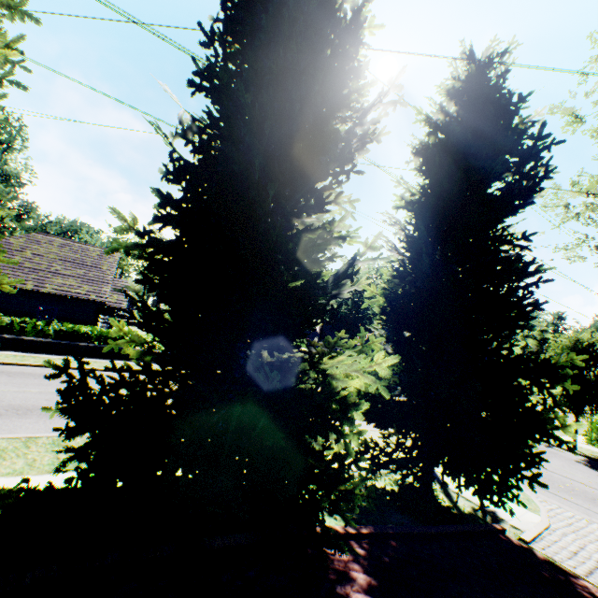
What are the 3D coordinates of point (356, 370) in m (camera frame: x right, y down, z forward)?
(0.87, 1.08, 4.53)

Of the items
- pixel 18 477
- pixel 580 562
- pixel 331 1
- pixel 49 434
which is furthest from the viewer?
pixel 49 434

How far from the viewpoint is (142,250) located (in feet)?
15.3

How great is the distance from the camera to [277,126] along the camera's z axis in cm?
525

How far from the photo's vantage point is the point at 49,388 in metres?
11.4

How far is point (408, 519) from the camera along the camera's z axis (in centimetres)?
602

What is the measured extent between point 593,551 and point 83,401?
10.6 m

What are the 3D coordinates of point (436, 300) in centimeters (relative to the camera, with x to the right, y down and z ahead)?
(325, 3, 705)

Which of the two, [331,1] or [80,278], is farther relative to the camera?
[80,278]

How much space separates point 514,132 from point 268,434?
367 inches

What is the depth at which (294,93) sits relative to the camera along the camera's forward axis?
4.16 meters

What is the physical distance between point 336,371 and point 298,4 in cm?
574

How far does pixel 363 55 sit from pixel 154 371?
703cm

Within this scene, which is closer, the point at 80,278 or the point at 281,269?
the point at 281,269

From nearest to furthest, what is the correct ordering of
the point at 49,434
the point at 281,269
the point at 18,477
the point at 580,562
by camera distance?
the point at 281,269 → the point at 18,477 → the point at 580,562 → the point at 49,434

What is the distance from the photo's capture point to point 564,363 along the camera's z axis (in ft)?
20.0

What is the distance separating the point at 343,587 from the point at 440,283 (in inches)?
236

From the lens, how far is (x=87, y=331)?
18.6m

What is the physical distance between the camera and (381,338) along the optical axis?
5.49 metres

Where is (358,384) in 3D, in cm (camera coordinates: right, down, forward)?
(89, 128, 448)

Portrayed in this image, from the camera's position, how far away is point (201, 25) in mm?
4262

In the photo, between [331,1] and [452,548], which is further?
[452,548]

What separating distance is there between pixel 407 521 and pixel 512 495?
199cm
